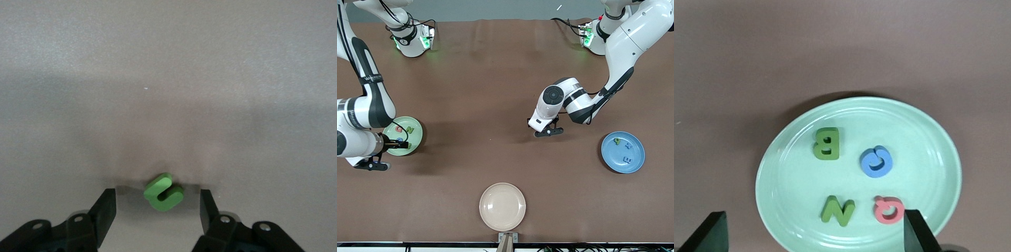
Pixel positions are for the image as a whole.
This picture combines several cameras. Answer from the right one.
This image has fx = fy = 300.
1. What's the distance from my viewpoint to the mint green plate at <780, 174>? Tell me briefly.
Depth: 29.4 cm.
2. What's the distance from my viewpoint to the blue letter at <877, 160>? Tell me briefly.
Depth: 29.3 cm.
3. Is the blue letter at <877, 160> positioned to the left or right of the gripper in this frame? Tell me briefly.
Confirmed: right.
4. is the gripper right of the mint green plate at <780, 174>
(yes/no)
Yes.
